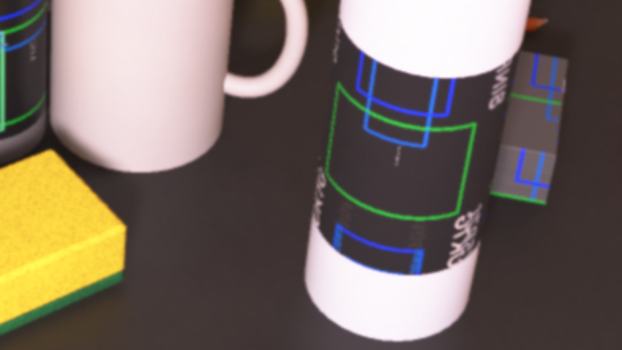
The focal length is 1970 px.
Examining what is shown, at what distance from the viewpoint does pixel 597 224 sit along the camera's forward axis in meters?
0.951

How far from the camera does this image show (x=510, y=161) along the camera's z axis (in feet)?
3.096

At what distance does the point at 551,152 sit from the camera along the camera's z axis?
36.96 inches

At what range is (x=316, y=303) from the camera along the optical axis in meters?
0.890

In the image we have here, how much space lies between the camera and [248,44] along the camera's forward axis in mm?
1031

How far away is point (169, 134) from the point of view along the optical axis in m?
0.936

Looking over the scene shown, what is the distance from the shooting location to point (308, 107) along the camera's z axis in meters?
0.996

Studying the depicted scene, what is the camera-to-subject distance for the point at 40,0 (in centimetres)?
90.0

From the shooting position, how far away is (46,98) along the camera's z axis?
38.66 inches
